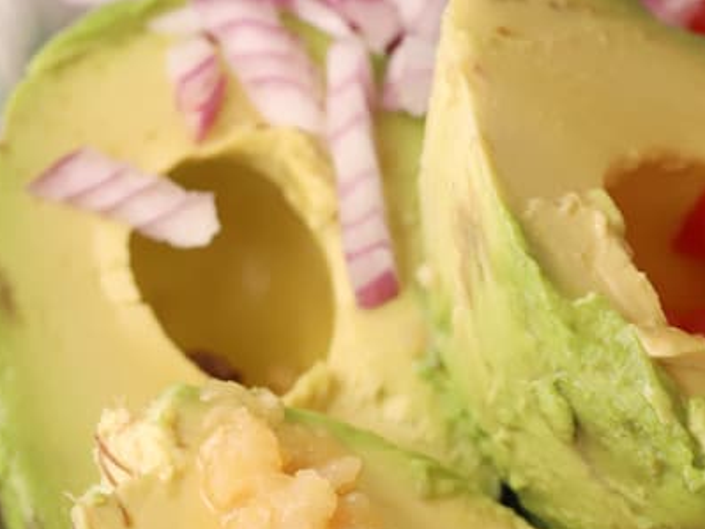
Quick one: depth of the avocado pit cavity at (241,282)?
Answer: The avocado pit cavity at (241,282) sits about 39 cm away.
distance from the avocado pit cavity at (241,282) to the spot at pixel (69,57)?
Answer: They're about 4 cm apart.
What distance is there between the spot at pixel (152,453) and the spot at pixel (539,220)?
Answer: It's about 5 cm.
Estimate the distance from the camera to the spot at pixel (516,296).
Answer: Around 34 cm.
